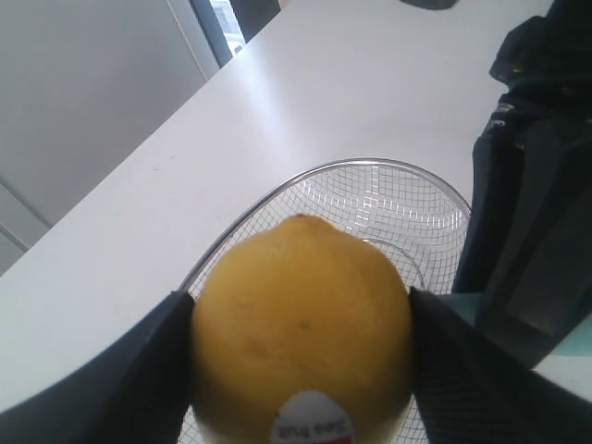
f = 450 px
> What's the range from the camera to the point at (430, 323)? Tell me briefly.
Maybe 9.9cm.
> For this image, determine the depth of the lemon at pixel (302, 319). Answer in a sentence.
That's 8.7cm.
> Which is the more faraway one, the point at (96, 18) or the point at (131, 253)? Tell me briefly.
Probably the point at (96, 18).
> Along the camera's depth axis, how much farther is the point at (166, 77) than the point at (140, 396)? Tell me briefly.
97.1cm farther.
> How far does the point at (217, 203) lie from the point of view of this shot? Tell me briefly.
Roughly 49.1cm.
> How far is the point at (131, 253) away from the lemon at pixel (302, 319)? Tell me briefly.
Around 43.0cm, point to point.
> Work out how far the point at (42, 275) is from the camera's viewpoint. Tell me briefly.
50.0cm, roughly.
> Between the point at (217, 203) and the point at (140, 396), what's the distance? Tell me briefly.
Looks like 41.6cm.
